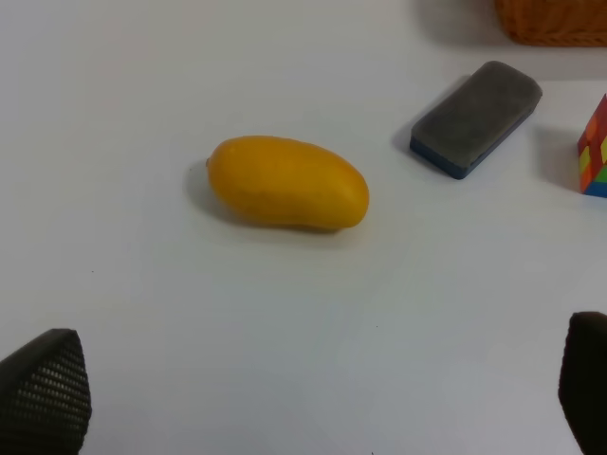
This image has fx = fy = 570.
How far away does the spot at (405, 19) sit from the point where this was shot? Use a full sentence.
The spot at (405, 19) appears at a camera distance of 0.358 meters.

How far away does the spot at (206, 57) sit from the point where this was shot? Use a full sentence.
The spot at (206, 57) appears at a camera distance of 0.344 meters.

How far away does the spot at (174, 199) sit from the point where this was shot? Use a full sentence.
The spot at (174, 199) appears at a camera distance of 0.294 meters.

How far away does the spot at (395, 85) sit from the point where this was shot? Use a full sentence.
The spot at (395, 85) appears at a camera distance of 0.330 meters.

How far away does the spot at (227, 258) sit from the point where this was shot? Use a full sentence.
The spot at (227, 258) appears at a camera distance of 0.276 meters.

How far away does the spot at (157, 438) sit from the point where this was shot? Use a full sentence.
The spot at (157, 438) appears at a camera distance of 0.235 meters.

